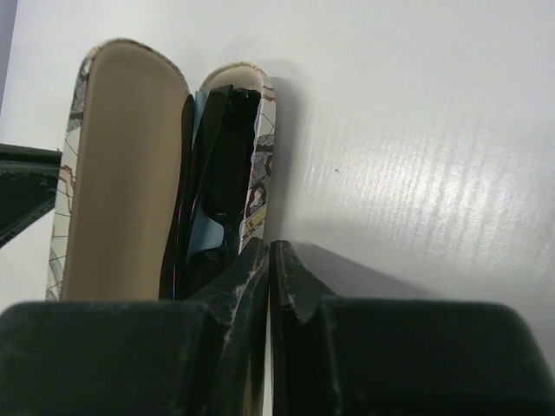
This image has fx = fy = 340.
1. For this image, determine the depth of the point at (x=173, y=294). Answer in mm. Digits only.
159
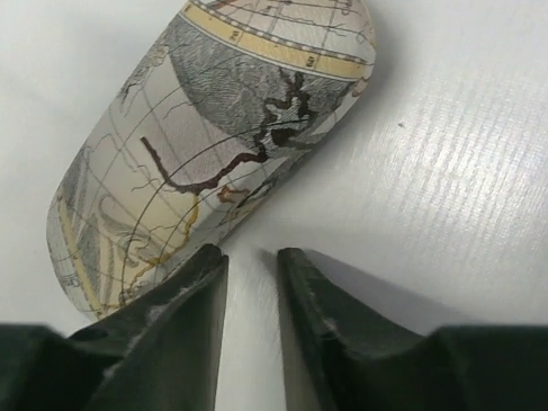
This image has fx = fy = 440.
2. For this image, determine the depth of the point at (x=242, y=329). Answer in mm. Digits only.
164
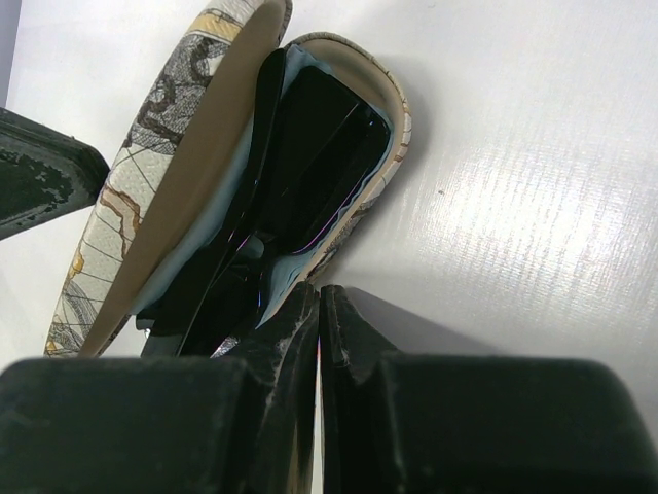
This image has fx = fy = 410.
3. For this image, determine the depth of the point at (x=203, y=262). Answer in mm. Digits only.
146
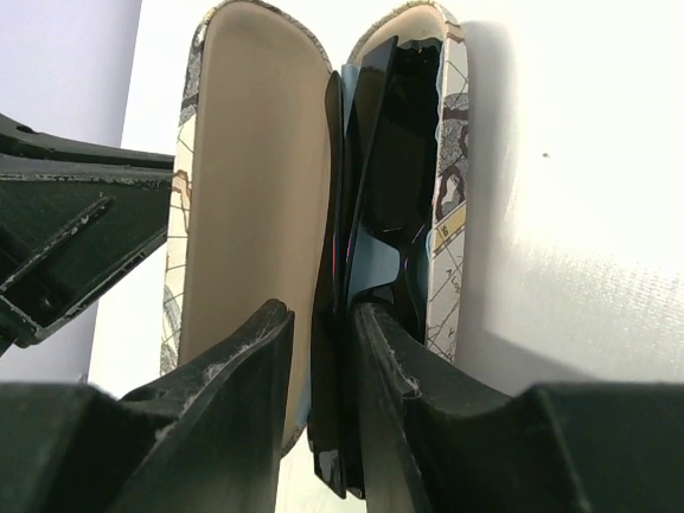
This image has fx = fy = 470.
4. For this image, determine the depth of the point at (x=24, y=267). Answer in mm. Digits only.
159
